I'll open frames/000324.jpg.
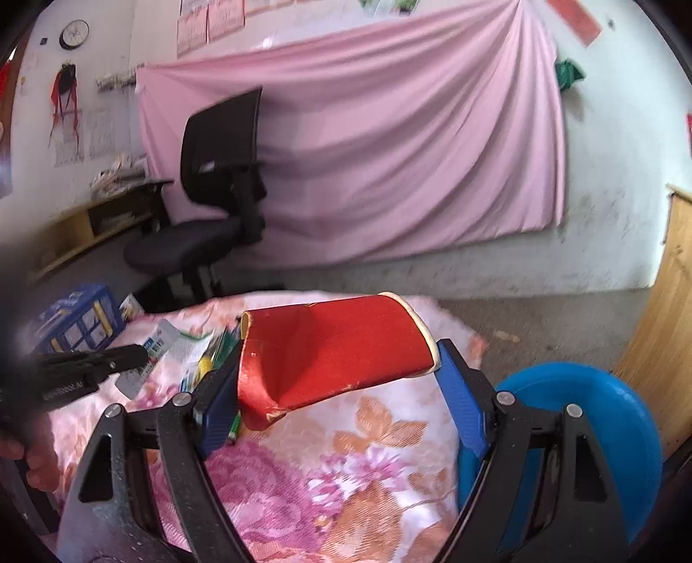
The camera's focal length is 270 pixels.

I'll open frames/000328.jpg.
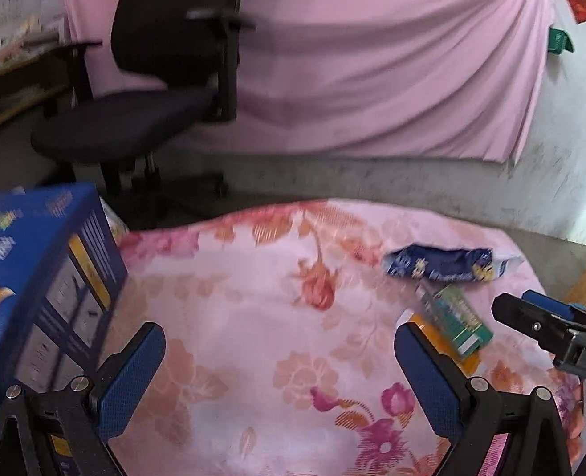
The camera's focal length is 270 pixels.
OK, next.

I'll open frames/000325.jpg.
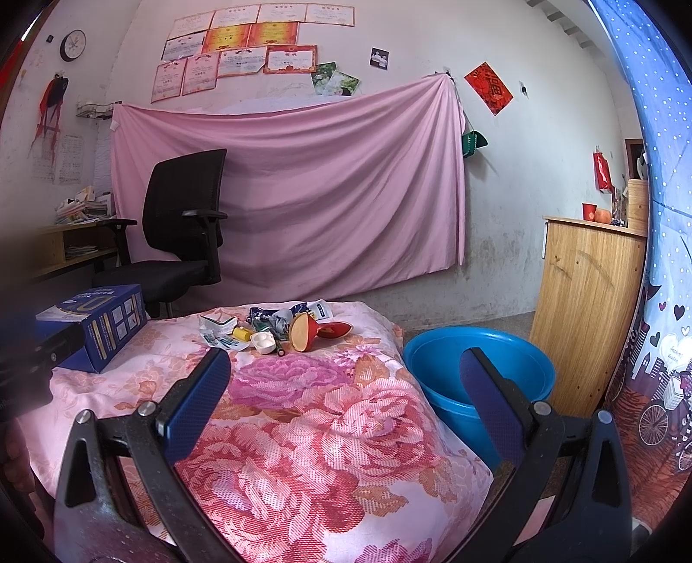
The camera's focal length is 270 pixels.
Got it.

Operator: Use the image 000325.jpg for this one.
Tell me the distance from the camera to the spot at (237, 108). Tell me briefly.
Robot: 1056mm, roughly.
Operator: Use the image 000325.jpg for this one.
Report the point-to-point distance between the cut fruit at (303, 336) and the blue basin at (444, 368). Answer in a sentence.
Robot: The distance is about 321mm.
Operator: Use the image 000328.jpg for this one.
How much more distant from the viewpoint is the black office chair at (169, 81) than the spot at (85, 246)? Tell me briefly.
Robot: About 604mm.
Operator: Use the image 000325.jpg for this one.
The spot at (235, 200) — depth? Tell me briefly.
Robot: 1119mm from the camera.
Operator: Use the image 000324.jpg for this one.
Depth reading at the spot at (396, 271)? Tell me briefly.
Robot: 1157mm.
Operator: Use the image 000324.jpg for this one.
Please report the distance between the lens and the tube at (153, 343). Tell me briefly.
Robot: Estimated at 182mm.
